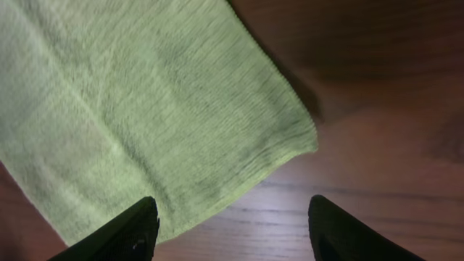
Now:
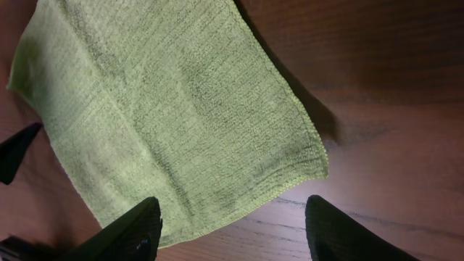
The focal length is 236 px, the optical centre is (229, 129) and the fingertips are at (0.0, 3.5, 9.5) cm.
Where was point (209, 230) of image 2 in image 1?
[193, 224]
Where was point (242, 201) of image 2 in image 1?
[228, 187]
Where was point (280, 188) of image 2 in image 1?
[270, 167]
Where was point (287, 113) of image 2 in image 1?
[272, 92]
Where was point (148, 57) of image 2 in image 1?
[119, 41]
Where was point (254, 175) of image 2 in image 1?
[240, 159]
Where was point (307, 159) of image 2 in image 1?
[297, 134]
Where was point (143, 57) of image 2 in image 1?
[113, 41]
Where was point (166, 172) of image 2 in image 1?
[142, 167]
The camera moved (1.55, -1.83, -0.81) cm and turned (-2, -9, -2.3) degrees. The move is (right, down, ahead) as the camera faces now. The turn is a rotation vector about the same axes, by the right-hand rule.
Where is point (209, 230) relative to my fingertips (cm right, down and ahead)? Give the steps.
Same point in image 1: (193, 224)
Lens distortion: small
Without the rotation = (193, 224) rotated by (2, 9, 2.3) degrees = (227, 213)
Disparity in x = 227 - 209 = 18 px
Pixels from centre = 227 - 229 = -2 px
Depth = (focal length × move right - pixels from centre × move ahead) / disparity = (236 × 1.55 - (-2) × (-0.81)) / 18 = (365.8 - 1.62) / 18 = 364.18 / 18 = 20.2 cm
Right of the camera = (x - centre x) × depth / focal length = (209 - 229) × 20.2 / 236 = -1.7 cm
Down from the camera = (y - centre y) × depth / focal length = (230 - 129) × 20.2 / 236 = 8.6 cm
Offset = (right, down, depth) - fingertips = (-1.7, 8.6, 20.2) - (0.0, 3.5, 9.5) = (-1.7, 5.1, 10.7) cm
Is that point where the fingertips would close? no
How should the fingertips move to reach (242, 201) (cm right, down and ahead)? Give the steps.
Same point in image 1: (228, 187)
Lens distortion: small
Without the rotation = (228, 187) rotated by (2, 9, 2.3) degrees = (263, 180)
Disparity in x = 263 - 242 = 21 px
Pixels from centre = 263 - 229 = 34 px
Depth = (focal length × move right - pixels from centre × move ahead) / disparity = (236 × 1.55 - 34 × (-0.81)) / 21 = (365.8 - (-27.54)) / 21 = 393.34 / 21 = 18.7 cm
Right of the camera = (x - centre x) × depth / focal length = (242 - 229) × 18.7 / 236 = 1.0 cm
Down from the camera = (y - centre y) × depth / focal length = (201 - 129) × 18.7 / 236 = 5.7 cm
Offset = (right, down, depth) - fingertips = (1.0, 5.7, 18.7) - (0.0, 3.5, 9.5) = (1.0, 2.2, 9.2) cm
Is that point where the fingertips would close? no
